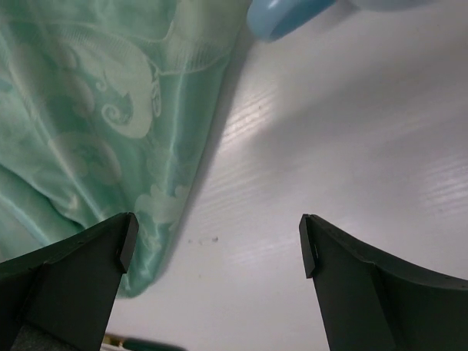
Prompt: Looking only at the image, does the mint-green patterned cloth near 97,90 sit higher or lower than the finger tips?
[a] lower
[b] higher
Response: b

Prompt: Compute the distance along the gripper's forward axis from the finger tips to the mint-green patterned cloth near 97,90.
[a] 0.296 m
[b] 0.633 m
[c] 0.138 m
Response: c

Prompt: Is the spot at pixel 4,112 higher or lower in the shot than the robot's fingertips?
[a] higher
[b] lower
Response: a

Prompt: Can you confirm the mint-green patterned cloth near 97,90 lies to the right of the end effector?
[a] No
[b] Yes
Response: a

